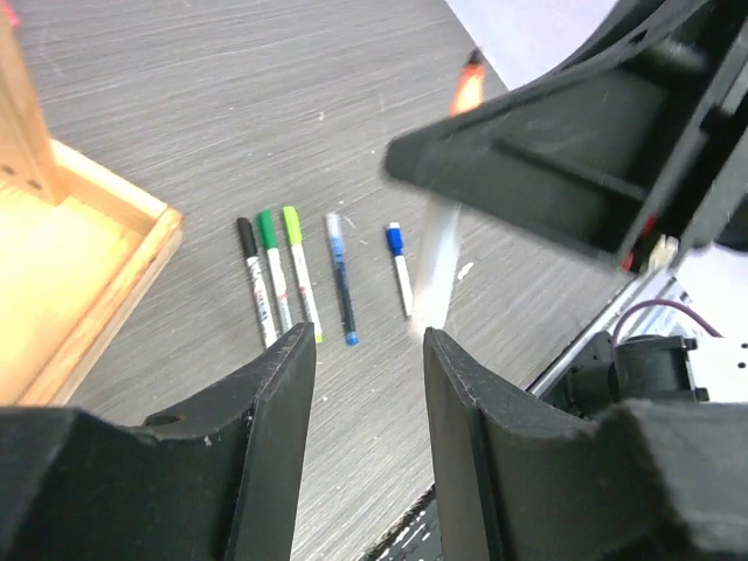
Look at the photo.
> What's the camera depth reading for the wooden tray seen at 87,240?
0.379 metres.
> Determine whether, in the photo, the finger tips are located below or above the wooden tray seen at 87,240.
Below.
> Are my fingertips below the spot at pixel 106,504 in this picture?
No.
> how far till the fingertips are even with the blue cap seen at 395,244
0.271 metres.
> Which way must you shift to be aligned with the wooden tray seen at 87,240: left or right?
Left.
